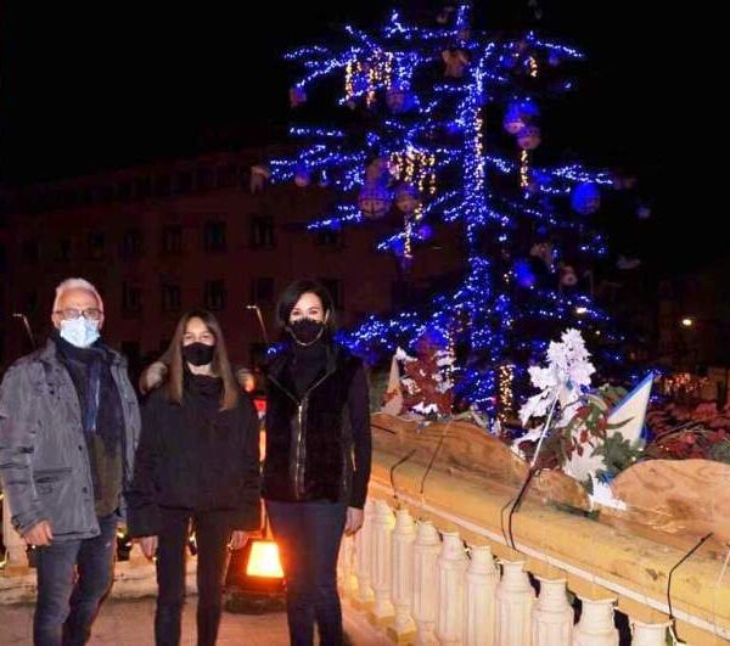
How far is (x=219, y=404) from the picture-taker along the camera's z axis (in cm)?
407

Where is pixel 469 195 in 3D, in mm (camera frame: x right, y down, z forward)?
(1101, -1352, 9969)

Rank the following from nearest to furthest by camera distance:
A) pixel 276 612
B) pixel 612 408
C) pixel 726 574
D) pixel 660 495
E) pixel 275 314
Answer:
pixel 726 574 → pixel 660 495 → pixel 612 408 → pixel 275 314 → pixel 276 612

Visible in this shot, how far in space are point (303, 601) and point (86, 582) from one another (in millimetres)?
923

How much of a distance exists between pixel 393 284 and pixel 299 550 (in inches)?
1498

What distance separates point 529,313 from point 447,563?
673cm

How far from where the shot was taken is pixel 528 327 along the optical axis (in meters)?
10.4

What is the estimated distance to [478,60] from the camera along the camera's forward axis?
9711 millimetres

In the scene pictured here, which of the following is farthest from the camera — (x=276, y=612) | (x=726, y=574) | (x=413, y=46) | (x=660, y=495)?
(x=413, y=46)

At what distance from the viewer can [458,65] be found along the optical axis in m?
9.74

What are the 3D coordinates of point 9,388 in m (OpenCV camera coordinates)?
(-1.39, 0.26, 3.68)

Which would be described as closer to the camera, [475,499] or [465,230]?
[475,499]

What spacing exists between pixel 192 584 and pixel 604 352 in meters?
6.87

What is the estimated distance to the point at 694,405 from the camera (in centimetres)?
429

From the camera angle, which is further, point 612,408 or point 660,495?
point 612,408

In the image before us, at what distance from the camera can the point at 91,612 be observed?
13.2 ft

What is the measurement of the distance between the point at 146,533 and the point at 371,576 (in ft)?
4.13

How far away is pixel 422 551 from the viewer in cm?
401

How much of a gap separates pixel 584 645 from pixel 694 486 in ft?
1.80

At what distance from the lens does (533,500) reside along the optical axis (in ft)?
11.0

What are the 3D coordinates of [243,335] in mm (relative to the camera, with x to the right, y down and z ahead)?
(-5665, 569, 44062)

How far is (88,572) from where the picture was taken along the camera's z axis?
3.96 m

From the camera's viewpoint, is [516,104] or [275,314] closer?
[275,314]
